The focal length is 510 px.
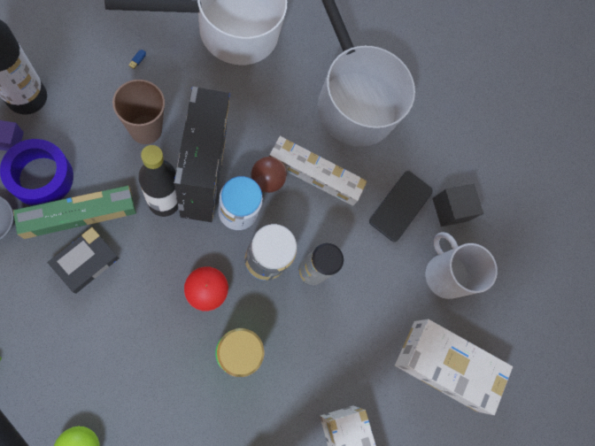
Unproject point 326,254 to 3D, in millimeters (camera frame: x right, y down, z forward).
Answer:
(46, 51, 832)

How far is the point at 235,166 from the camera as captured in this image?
0.98m

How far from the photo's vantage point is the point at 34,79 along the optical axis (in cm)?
87.8

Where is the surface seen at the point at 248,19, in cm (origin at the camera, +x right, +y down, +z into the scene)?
(-10.3, -42.4, 106.3)

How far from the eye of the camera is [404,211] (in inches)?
39.86

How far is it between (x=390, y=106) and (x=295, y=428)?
652 mm

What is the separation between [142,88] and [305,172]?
1.082ft

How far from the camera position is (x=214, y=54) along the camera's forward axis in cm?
102.8

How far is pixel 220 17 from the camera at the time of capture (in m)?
1.05

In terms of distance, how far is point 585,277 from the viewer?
1054mm

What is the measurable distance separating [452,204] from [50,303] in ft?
2.44

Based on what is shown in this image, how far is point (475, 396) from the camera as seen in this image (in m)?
0.89

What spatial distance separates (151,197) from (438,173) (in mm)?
574

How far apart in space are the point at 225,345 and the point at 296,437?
0.747ft

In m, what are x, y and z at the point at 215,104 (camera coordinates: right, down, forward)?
(-0.127, -0.183, 0.787)

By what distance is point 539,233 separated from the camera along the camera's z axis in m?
1.06

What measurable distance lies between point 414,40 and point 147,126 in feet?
2.02

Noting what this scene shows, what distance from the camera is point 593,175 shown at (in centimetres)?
111.7
